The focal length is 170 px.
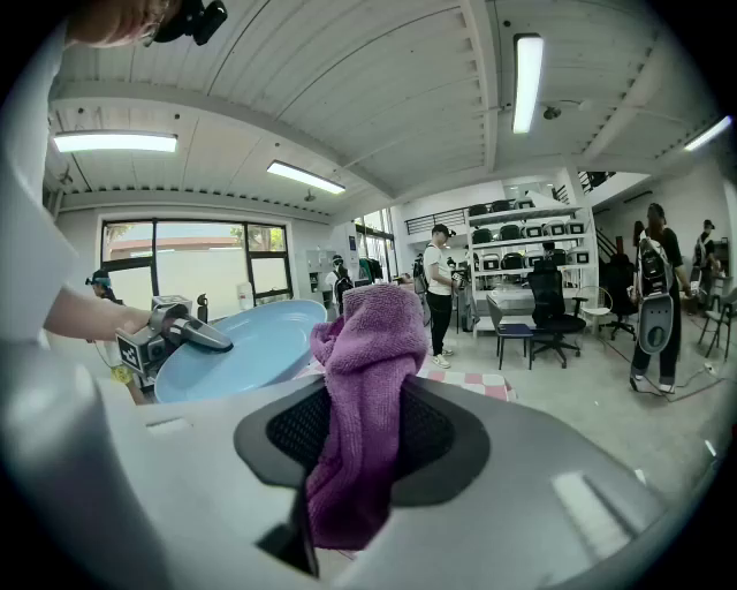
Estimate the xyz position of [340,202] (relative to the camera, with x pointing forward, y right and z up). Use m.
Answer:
(3.962, -0.556, 2.129)

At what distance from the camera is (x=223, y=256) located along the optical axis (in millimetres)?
2835

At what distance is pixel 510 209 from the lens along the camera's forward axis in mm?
2064

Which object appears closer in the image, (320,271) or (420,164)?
(420,164)

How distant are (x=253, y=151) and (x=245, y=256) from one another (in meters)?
2.108

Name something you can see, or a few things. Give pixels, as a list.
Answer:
- plate [248, 347]
- cloth [362, 402]

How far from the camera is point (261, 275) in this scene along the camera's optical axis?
11.374 ft

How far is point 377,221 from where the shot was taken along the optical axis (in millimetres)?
6234

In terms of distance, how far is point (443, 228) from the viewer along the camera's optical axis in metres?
1.922

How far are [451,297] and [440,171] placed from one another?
2509 mm

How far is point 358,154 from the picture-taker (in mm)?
2217

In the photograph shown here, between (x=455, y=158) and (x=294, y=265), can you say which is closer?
(x=455, y=158)

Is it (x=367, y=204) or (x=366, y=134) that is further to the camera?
(x=367, y=204)

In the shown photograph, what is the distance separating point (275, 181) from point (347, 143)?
143.4 cm

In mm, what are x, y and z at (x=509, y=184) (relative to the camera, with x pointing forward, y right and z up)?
(5741, 6563, 4704)

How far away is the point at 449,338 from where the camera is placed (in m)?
2.643

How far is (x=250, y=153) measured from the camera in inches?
67.49

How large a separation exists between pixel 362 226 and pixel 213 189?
14.554 ft
